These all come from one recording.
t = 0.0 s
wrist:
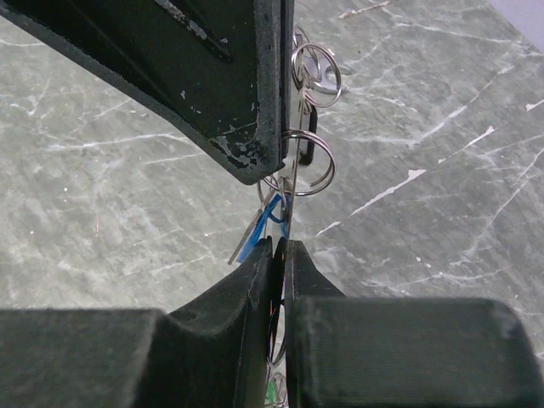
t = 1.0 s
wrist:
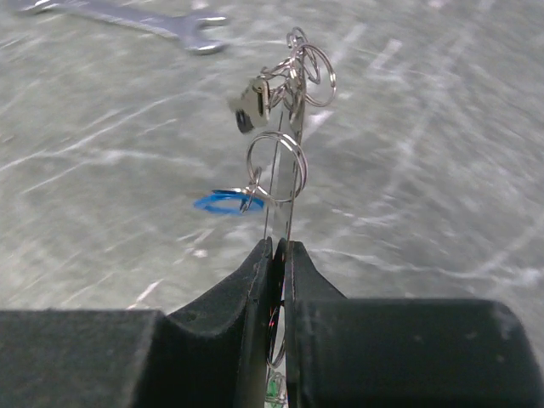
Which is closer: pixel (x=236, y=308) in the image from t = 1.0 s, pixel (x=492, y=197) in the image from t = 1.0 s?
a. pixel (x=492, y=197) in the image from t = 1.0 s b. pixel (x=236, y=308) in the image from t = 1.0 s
b.
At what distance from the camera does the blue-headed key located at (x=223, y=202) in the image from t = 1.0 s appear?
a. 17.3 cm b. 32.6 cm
b.
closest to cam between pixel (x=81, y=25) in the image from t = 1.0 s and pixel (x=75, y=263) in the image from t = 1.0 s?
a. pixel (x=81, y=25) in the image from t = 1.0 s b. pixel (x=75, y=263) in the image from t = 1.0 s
b.
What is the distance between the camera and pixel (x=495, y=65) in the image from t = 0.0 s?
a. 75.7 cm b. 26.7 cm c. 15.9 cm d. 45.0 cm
d.
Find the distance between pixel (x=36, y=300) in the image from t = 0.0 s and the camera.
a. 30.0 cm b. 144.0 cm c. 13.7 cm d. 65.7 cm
a.
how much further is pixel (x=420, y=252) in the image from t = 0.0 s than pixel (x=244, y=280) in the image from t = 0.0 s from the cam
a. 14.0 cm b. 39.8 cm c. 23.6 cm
c.
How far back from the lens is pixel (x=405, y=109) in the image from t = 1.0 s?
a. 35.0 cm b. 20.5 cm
a.
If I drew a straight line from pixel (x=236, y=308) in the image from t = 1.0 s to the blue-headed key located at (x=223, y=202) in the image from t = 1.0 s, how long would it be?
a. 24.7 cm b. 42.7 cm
a.
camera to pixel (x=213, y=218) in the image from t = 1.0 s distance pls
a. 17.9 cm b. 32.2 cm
b.
